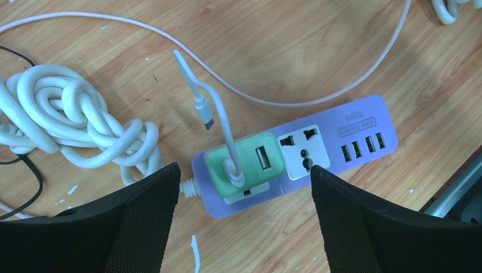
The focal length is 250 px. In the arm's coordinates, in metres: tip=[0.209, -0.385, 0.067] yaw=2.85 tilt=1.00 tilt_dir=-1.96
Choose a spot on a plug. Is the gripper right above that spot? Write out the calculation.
Plug: pixel (261, 158)
Going straight down, the gripper lands at: (244, 169)
Gap right in the picture ≈ 0.007 m
Gap up in the picture ≈ 0.006 m
Picture right, in the arm's axes = (cos(yaw), sin(yaw)) = (cos(2.85), sin(2.85)) = (-0.958, 0.287)
Picture up, in the arm's axes = (-sin(yaw), cos(yaw)) = (-0.287, -0.958)
Move = gap right × picture right + gap up × picture up = 0.007 × (-0.958, 0.287) + 0.006 × (-0.287, -0.958) = (-0.008, -0.004) m
Target = tip + move = (0.209, -0.385) + (-0.008, -0.004) = (0.201, -0.389) m
Distance to move = √((-0.008)² + (-0.004)²) = 0.009 m
Lined up (within 0.02 m)? 0.009 < 0.02, so yes
